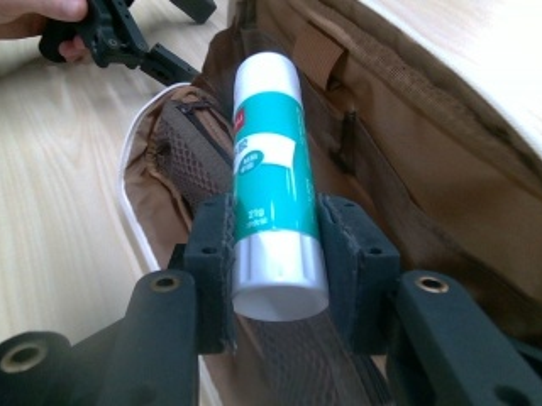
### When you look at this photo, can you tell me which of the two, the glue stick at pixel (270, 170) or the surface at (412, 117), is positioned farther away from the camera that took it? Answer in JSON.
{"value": "surface at (412, 117)"}

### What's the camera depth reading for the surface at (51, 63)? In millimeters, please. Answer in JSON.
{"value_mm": 312}

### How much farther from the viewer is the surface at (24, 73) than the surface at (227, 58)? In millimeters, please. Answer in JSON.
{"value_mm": 89}

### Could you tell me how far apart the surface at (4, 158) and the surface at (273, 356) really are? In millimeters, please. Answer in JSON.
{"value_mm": 236}

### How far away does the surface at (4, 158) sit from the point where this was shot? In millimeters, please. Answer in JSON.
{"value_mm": 252}

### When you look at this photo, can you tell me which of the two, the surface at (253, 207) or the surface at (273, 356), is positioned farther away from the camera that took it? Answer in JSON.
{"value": "surface at (273, 356)"}

